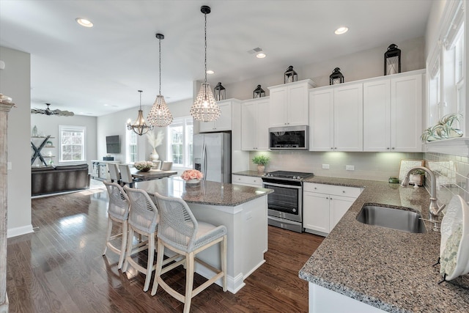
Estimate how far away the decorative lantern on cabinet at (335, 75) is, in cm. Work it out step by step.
Endpoints: (336, 67), (336, 84)
True span ≈ 27.4 cm
Span in pixels = 84 − 67 = 17 px
Focal length ≈ 220 px
Distance from the camera = focal length × true span ÷ span in pixels = 220 × 27.4 ÷ 17 = 354.6 cm
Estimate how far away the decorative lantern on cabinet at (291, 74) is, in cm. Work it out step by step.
Endpoints: (290, 65), (290, 82)
True span ≈ 31.6 cm
Span in pixels = 82 − 65 = 17 px
Distance from the camera = focal length × true span ÷ span in pixels = 220 × 31.6 ÷ 17 = 408.9 cm
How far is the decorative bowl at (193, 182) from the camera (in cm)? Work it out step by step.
Endpoints: (185, 182), (200, 182)
True span ≈ 19.4 cm
Span in pixels = 200 − 185 = 15 px
Distance from the camera = focal length × true span ÷ span in pixels = 220 × 19.4 ÷ 15 = 284.5 cm
